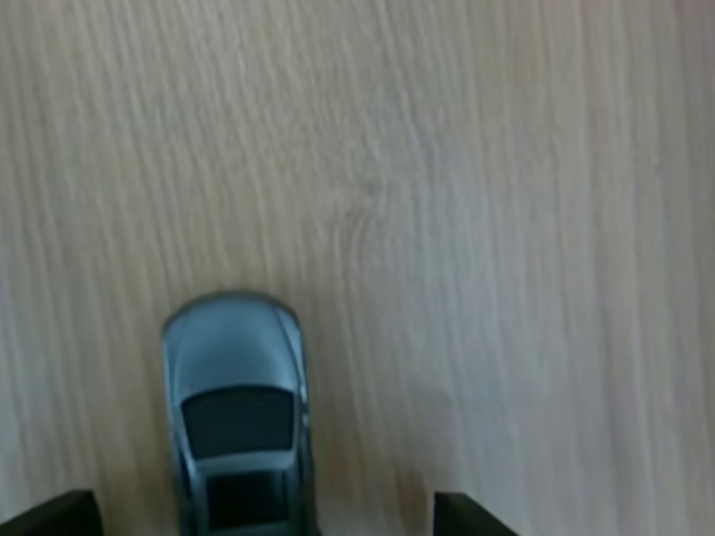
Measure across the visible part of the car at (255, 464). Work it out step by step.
Physical span ≈ 2.4 cm
Edge pixels: (173, 472), (311, 460)
Span in the image = √((311 - 173)² + (472 - 460)²) = 139 px
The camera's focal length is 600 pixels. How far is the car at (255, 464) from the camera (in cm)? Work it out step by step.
Distance from the camera = focal length · physical span / span in the image = 600 · 2.4 / 139 = 10.4 cm
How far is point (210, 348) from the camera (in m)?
0.10
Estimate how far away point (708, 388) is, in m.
0.13
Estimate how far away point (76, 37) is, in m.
0.11
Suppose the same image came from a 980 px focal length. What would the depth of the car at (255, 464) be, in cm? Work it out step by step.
Distance from the camera = focal length · physical span / span in the image = 980 · 2.4 / 139 = 16.9 cm
